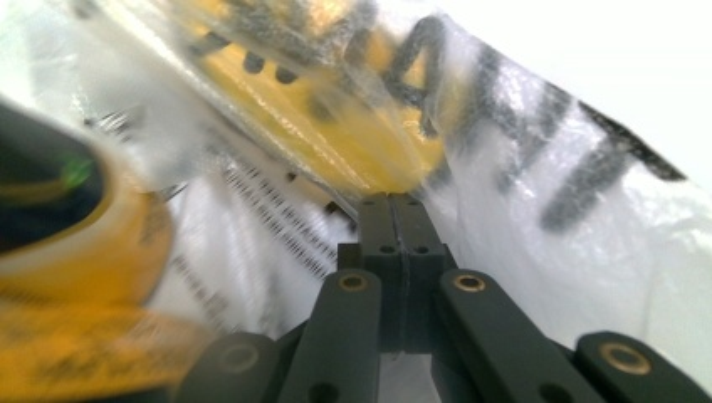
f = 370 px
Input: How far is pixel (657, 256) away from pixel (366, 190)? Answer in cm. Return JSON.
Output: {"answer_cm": 9.9}
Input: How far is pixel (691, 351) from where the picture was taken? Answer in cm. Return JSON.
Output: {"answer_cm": 10.6}
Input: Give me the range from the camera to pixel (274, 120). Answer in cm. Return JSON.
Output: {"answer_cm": 13.6}
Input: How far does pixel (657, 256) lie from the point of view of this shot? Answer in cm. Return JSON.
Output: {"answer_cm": 12.0}
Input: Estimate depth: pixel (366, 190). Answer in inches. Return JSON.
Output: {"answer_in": 5.1}
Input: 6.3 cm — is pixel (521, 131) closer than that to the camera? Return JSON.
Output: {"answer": false}
